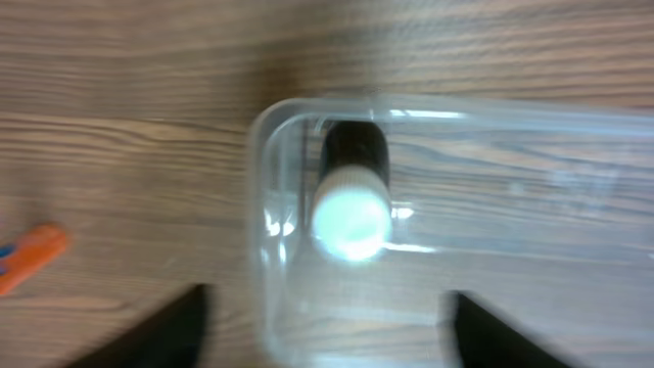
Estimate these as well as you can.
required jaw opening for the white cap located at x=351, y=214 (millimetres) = 27
